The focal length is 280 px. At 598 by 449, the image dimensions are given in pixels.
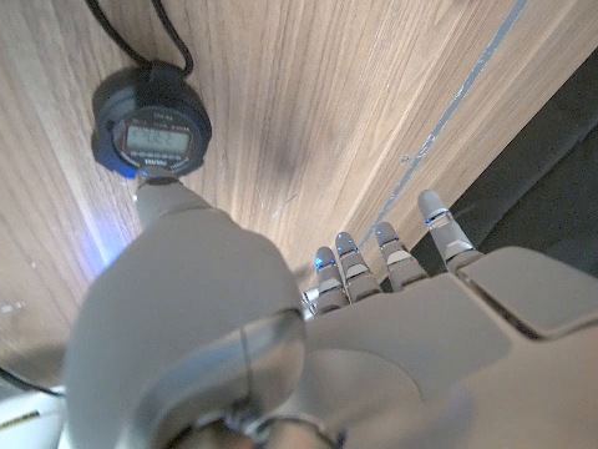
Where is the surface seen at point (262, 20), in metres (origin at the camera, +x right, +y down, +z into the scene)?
(-0.020, -0.109, 0.168)

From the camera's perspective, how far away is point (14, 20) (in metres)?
0.133

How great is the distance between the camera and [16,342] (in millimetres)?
283

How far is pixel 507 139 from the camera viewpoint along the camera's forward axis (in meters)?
0.458

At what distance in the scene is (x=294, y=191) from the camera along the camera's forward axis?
11.79 inches

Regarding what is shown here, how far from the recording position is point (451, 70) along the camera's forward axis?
0.265 metres

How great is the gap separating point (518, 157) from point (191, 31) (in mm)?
557

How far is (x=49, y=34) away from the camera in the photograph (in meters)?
0.140

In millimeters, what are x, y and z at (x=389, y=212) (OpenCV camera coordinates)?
(155, -18, 456)

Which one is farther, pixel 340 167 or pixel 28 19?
pixel 340 167

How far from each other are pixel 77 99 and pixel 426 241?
2.221 ft

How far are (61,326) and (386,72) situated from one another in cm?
37.3

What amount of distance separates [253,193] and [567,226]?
1.694ft

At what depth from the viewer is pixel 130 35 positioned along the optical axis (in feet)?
0.494

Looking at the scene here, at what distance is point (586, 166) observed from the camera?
381mm

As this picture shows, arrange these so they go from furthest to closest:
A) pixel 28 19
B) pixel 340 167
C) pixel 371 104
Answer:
pixel 340 167 > pixel 371 104 > pixel 28 19

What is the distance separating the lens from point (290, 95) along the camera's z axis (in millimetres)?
211

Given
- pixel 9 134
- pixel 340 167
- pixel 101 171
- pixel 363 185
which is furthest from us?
pixel 363 185

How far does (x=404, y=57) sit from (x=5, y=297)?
35.8 centimetres

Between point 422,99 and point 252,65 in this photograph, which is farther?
point 422,99

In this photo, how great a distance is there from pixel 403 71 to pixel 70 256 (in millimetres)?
304

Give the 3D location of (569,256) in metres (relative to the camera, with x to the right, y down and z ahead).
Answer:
(0.464, 0.050, 0.419)
